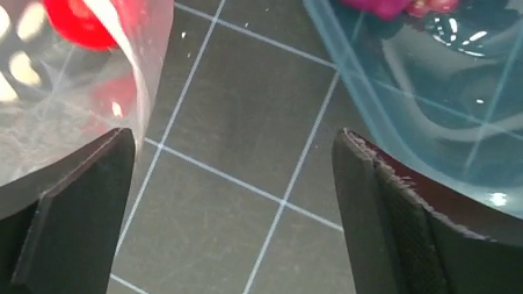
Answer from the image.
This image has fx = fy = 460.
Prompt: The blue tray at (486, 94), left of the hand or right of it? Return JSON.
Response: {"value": "right"}

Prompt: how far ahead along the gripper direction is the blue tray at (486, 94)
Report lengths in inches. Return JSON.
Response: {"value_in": 4.7}

